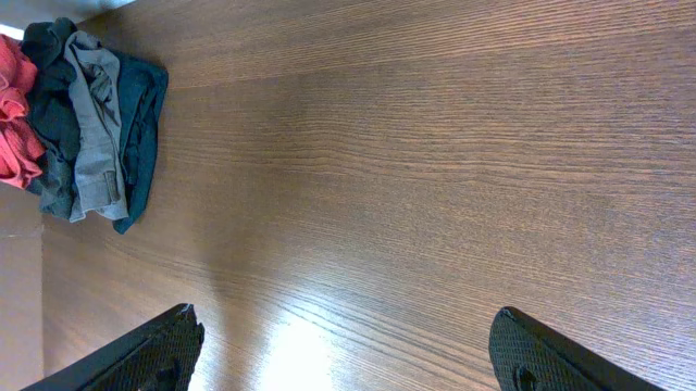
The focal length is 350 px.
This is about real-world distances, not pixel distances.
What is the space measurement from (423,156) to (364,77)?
98mm

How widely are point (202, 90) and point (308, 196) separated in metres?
0.228

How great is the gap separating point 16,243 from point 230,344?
67.6 centimetres

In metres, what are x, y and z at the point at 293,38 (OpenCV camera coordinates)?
(-0.057, -0.171, 0.385)

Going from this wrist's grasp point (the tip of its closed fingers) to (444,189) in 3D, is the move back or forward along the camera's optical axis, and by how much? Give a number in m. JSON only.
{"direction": "forward", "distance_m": 0.204}

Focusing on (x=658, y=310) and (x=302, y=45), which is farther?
(x=302, y=45)

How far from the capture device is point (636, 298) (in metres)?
0.230

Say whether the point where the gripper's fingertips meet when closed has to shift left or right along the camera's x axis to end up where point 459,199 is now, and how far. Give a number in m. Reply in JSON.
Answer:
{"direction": "right", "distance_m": 0.095}

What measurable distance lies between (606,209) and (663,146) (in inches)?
1.97

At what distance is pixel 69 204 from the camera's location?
0.533m

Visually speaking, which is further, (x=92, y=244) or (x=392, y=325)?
(x=92, y=244)

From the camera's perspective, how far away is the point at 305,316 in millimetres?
385

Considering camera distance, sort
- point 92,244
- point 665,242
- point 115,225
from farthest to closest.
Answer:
point 92,244
point 115,225
point 665,242

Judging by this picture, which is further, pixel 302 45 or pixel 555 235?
pixel 302 45

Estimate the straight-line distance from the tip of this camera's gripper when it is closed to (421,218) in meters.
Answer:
0.226

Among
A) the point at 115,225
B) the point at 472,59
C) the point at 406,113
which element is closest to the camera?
the point at 472,59

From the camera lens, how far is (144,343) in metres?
0.070

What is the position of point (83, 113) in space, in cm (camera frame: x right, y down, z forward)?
(-35.8, -11.1, 47.8)

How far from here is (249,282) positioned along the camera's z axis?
1.417 ft

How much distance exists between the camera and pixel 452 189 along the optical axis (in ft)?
0.967

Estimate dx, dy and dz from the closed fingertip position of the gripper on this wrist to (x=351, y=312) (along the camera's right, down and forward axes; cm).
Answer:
(0.7, 8.3, 25.7)

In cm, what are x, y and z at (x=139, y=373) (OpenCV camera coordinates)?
(-4.0, 3.5, 6.8)

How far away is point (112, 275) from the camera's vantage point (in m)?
0.627

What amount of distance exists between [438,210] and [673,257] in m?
0.153

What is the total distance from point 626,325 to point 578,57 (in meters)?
0.186

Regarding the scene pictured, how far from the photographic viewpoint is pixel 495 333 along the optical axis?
0.307 feet

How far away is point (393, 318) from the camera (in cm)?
32.7
